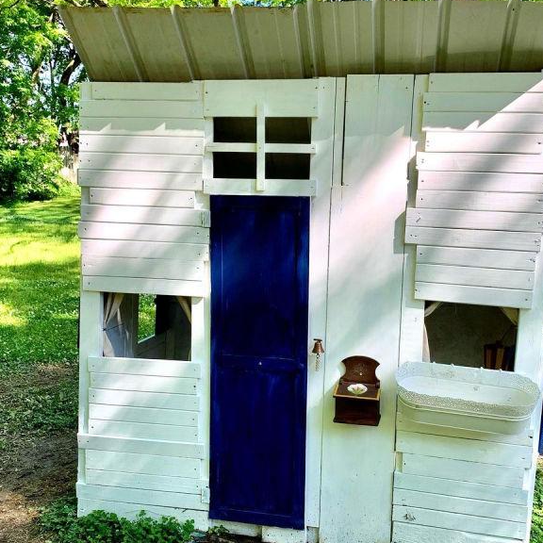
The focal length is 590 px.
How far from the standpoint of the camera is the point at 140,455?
409 cm

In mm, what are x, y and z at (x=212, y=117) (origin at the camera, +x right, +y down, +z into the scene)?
(-373, -981, 3786)

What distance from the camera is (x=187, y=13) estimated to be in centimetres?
346

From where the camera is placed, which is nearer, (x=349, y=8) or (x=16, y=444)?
(x=349, y=8)

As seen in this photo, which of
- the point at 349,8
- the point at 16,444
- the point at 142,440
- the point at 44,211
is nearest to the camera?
the point at 349,8

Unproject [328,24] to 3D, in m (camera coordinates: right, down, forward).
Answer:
(0.33, -1.41, 3.37)

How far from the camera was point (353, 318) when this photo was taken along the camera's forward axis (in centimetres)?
372

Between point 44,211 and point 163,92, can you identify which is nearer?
point 163,92

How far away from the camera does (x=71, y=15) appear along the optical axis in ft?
11.8

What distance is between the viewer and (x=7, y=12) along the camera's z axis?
46.5ft

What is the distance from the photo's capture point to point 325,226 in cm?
371

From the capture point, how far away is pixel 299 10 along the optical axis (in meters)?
3.32

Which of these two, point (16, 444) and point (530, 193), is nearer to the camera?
point (530, 193)

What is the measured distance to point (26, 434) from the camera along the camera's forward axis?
5820mm

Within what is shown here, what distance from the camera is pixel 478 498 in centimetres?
360

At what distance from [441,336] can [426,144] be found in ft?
7.26

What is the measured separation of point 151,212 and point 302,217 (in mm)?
994

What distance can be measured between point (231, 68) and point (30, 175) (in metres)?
19.7

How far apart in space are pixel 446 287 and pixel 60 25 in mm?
19193

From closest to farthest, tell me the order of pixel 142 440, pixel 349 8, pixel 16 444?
1. pixel 349 8
2. pixel 142 440
3. pixel 16 444

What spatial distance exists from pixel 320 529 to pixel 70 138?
2493 cm

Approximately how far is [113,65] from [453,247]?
2428 millimetres

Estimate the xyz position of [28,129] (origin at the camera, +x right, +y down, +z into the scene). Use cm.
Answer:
(-829, -485, 2057)
